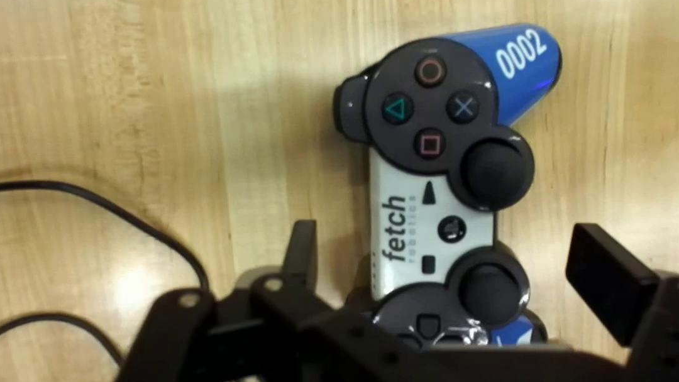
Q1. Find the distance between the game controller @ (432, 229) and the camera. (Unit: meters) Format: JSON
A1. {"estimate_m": 0.168}

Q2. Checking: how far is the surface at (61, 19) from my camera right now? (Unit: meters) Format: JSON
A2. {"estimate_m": 0.197}

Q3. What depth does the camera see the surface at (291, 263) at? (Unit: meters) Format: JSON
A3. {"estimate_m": 0.126}

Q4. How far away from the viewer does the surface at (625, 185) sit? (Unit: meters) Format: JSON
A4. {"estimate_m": 0.220}

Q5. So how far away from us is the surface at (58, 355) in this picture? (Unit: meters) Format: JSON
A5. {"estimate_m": 0.223}

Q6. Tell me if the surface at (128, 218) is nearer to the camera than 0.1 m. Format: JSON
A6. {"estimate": false}

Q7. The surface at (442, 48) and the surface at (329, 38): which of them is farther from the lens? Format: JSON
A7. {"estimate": "surface at (329, 38)"}

